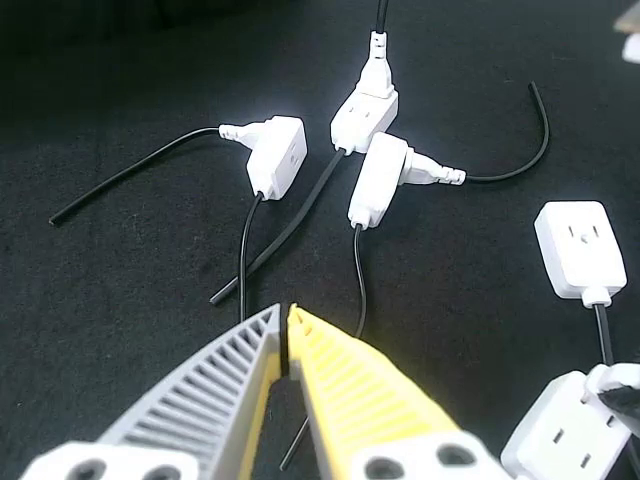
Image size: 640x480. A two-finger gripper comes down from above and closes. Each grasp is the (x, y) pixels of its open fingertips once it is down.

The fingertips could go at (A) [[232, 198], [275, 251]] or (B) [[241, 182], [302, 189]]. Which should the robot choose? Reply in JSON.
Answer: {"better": "B", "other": "slips"}

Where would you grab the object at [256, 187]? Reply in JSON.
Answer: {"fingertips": [[233, 211], [280, 218]]}

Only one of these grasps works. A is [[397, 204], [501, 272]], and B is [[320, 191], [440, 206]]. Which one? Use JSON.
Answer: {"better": "B", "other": "finger_hits_object"}

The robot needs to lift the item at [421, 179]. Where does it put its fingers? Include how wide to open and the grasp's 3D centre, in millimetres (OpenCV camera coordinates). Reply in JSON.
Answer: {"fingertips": [[340, 179], [409, 223]], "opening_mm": 51, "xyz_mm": [38, -20, 264]}

